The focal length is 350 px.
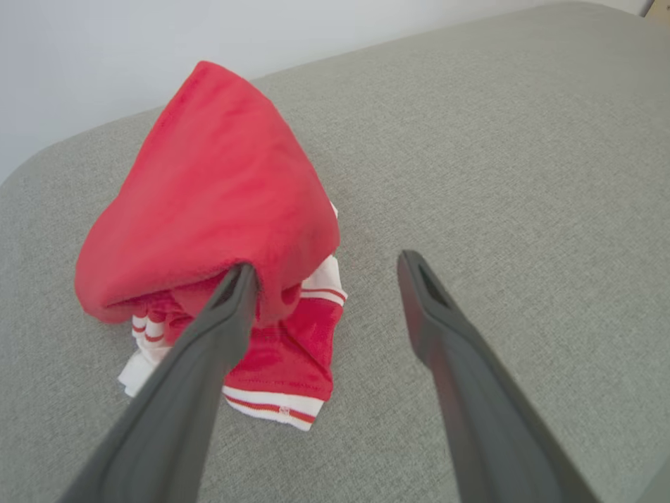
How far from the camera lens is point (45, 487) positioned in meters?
0.124

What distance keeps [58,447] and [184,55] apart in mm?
452

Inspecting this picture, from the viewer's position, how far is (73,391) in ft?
0.461

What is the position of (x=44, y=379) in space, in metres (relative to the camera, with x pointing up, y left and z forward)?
(-0.057, 0.130, 0.144)

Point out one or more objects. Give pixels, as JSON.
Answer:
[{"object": "seat", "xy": [528, 175]}]

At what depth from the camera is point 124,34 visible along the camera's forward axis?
1.234 ft

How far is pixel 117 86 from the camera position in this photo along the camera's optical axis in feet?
1.369

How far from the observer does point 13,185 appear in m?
0.214

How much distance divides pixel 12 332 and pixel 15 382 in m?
0.026

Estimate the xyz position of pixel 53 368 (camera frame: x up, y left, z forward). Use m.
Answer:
(-0.053, 0.126, 0.146)

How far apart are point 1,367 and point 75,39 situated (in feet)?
1.248

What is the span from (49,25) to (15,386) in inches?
15.33

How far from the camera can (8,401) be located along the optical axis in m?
0.141

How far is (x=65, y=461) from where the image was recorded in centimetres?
12.8

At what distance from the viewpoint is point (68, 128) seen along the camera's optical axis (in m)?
0.429
